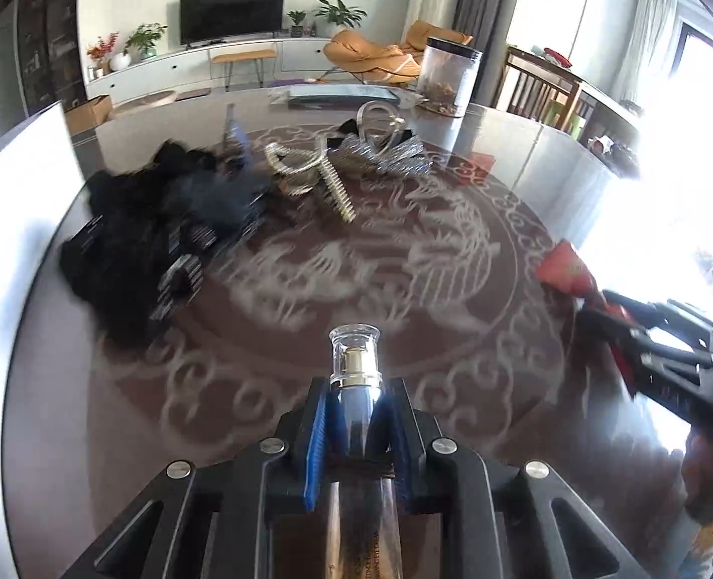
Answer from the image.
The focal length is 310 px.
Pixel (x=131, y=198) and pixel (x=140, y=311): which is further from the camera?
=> Pixel (x=131, y=198).
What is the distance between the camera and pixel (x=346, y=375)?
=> 106 millimetres.
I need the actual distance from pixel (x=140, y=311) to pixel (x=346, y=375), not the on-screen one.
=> 90 millimetres.
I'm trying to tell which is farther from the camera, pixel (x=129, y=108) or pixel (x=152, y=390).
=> Pixel (x=129, y=108).
